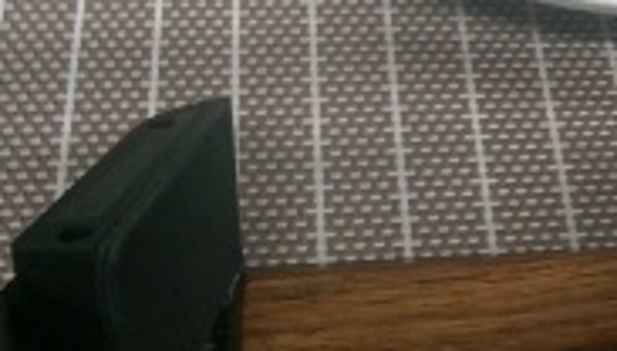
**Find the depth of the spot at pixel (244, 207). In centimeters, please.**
11.4

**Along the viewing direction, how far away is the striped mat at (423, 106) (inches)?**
4.7

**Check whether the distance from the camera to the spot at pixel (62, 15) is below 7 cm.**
no

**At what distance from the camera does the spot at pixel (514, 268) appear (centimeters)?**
9.9

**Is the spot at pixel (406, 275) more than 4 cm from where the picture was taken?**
yes

